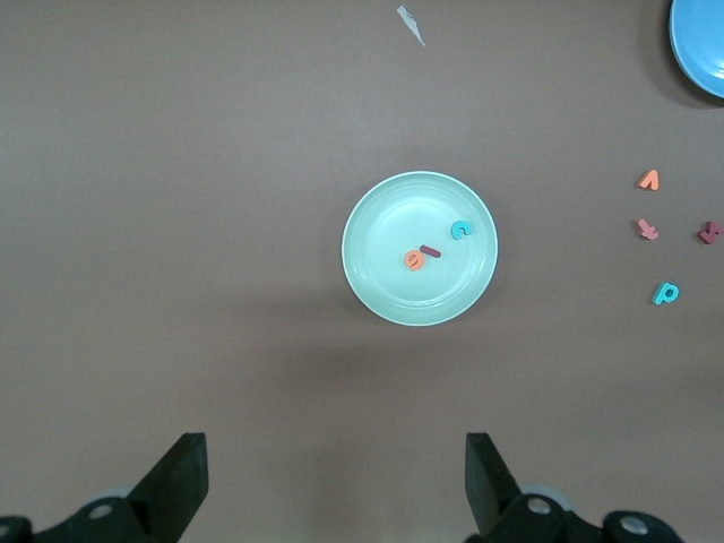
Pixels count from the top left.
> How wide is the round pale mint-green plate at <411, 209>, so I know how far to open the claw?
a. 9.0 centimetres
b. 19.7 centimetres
b
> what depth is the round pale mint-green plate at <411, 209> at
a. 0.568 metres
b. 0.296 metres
a
